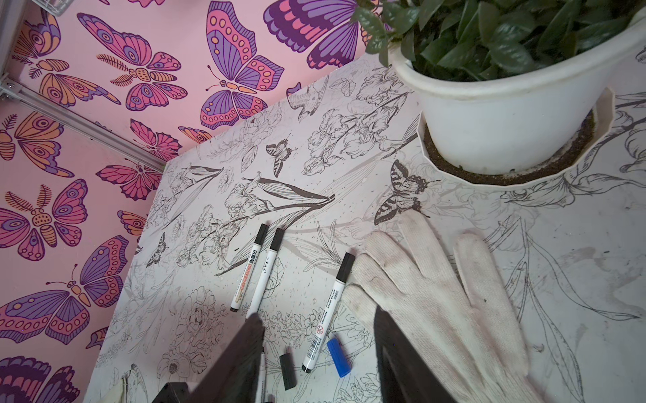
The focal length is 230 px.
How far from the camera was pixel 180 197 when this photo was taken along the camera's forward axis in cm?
62.6

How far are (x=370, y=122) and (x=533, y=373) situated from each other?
32.1cm

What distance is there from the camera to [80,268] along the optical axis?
60.6 cm

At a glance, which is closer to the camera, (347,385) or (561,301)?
(561,301)

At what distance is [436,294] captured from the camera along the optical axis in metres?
0.229

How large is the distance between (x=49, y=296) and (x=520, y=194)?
94.5cm

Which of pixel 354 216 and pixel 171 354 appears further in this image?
pixel 171 354

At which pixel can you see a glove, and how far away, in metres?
(437, 296), 0.228 metres

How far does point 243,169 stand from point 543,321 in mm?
506

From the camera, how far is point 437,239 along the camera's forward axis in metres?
0.252

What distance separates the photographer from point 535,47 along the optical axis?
14.5 centimetres

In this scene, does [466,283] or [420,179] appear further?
[420,179]

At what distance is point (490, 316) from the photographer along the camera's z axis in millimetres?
202

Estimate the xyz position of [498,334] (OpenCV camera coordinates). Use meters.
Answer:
(0.156, 0.110, 0.195)

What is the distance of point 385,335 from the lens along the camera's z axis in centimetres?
8.1

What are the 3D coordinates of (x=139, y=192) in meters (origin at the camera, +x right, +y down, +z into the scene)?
(-0.590, -0.014, 0.753)

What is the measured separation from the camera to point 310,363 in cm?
26.5

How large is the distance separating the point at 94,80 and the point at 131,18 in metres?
0.228
